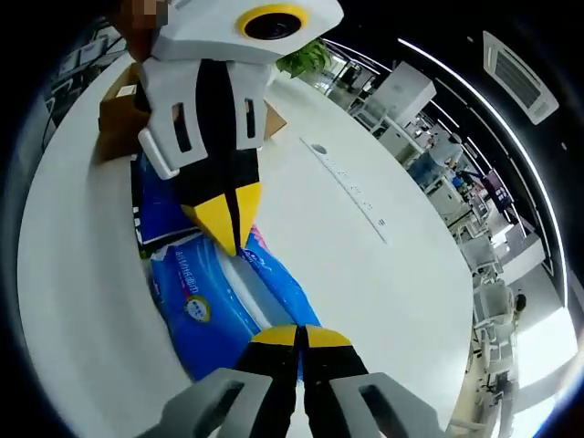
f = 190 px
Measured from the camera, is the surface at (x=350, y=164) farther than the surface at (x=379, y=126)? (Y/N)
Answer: N
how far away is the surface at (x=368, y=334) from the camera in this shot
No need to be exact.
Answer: 21 cm
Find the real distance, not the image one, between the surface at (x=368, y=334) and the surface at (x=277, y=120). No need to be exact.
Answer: 35 cm
